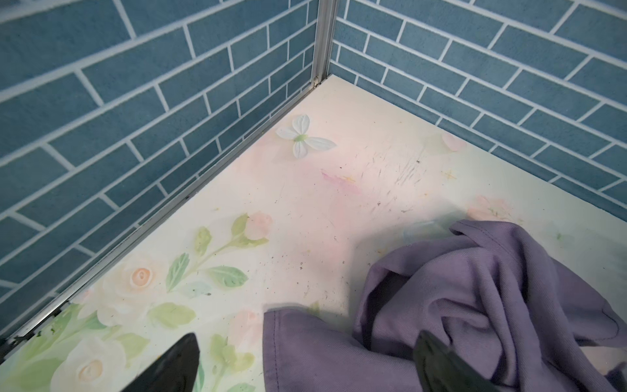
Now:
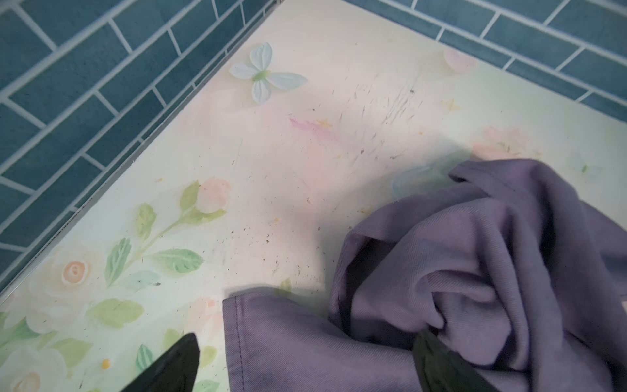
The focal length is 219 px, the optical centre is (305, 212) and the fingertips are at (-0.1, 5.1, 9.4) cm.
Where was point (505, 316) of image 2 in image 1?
[497, 338]
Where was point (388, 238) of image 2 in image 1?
[404, 272]
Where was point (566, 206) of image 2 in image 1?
[536, 259]
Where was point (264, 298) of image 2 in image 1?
[298, 314]
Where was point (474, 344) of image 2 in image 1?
[474, 359]
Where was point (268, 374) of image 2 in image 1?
[299, 383]
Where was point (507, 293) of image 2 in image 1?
[497, 320]
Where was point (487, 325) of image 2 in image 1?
[483, 344]
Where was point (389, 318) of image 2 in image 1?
[405, 337]
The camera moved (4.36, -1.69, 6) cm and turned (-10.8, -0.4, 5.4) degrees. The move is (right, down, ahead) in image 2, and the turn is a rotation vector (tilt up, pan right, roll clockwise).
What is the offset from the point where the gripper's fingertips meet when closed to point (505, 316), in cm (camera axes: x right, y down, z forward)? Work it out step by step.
Same point in image 1: (497, 338)
Lens distortion: small, but non-square pixels can throw off triangulation
Depth ≈ 15.6 cm
Right of the camera ≈ 14.3 cm
Down from the camera ≈ 6.8 cm
From the fingertips = (right, down, depth) - fingertips = (14.3, 6.8, 15.6) - (-0.1, 5.1, 9.4) = (14.4, 1.7, 6.2) cm
Between the fingers? no
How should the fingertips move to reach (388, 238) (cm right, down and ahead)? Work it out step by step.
Same point in image 1: (404, 272)
Lens distortion: small
With the camera's turn undone = (404, 272) rotated by (10.8, 0.4, -5.4) degrees = (406, 220)
Disparity in x = 406 - 388 = 18 px
Pixels from centre = 406 - 305 = 101 px
Depth = (focal length · move right - pixels from centre · move ahead) / disparity = (219 · 4.36 - 101 · 6) / 18 = (954.84 - 606) / 18 = 348.84 / 18 = 19.4 cm
Right of the camera ≈ 7.3 cm
Down from the camera ≈ 2.1 cm
From the fingertips = (right, down, depth) - fingertips = (7.3, 2.1, 19.4) - (-0.1, 5.1, 9.4) = (7.4, -3.0, 10.0) cm
Between the fingers? no
